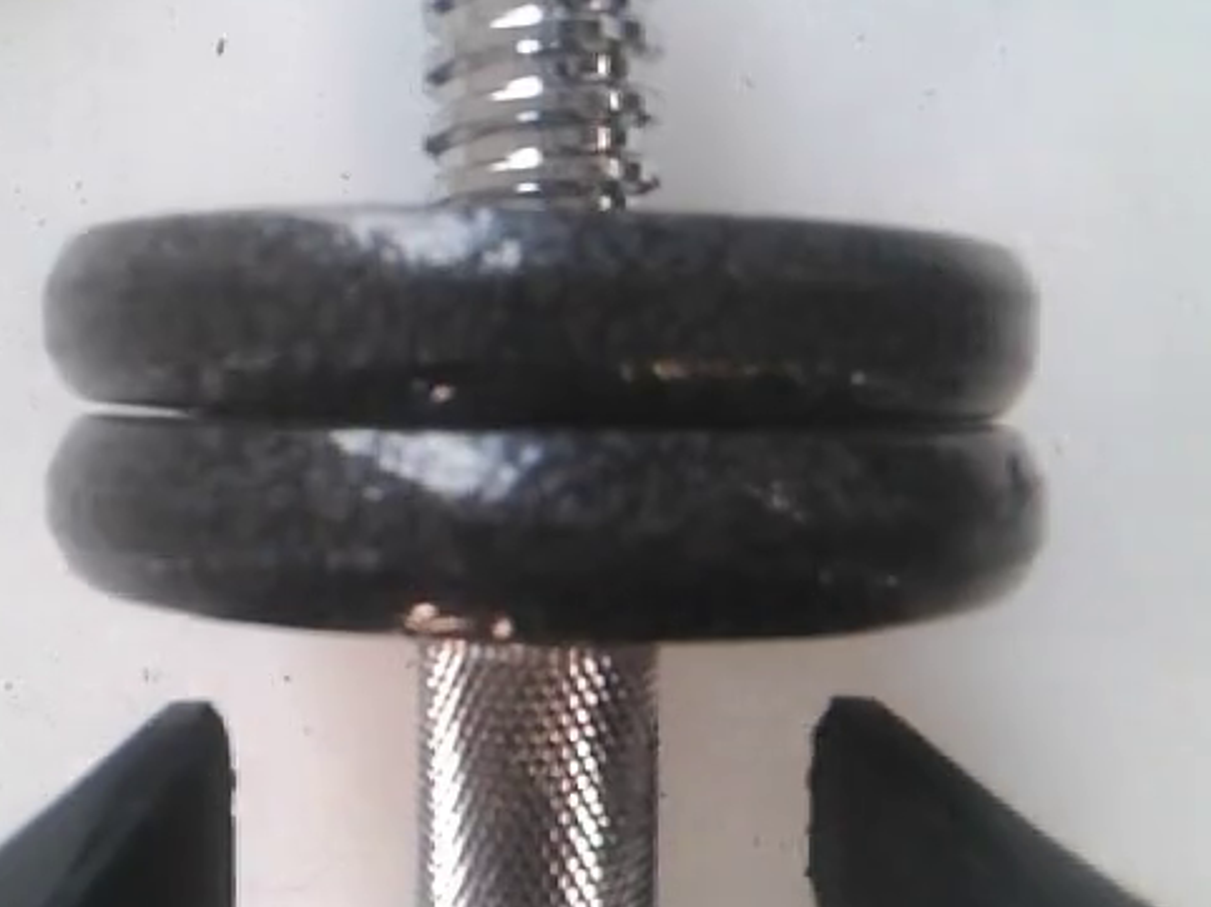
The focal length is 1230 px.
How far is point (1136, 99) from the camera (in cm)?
16.8
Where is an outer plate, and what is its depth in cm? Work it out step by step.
Location: (468, 315)
Opposite edges: (541, 212), (541, 423)
Span in the image = 423 - 212 = 211 px
True span ≈ 1.4 cm
Distance from the camera = focal length * true span / span in the image = 1230 * 1.4 / 211 = 8.2 cm
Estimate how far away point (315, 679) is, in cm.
16.7
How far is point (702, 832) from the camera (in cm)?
17.1
